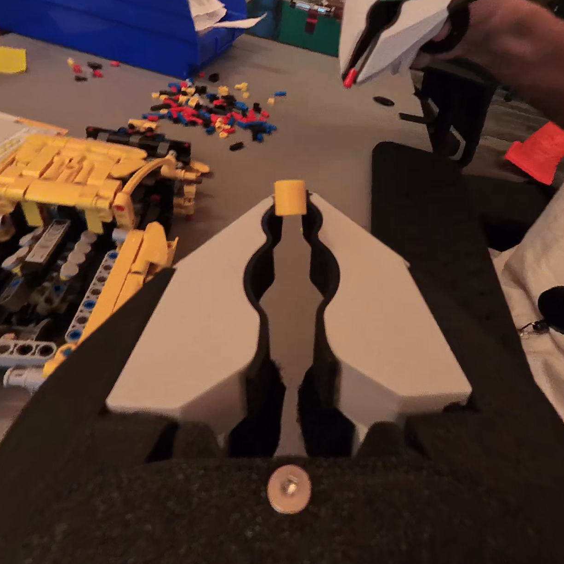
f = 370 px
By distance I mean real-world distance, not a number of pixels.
Measured point to point, point <505, 130> and point <226, 367> are 313.7 cm apart.
A straight line from point <162, 37> to point <55, 338> would be 40.1 cm long.
The camera is separated from point <505, 130> by 249.1 cm.
In this image, the depth of point <145, 416> is roughly 6.8 cm.
Looking through the camera, point <278, 86> is about 50.1 cm away.
Point <55, 338> lies at roughly 19.6 cm from the camera.
Point <289, 46> and point <226, 367> differ in depth, and the closer of them is point <226, 367>.
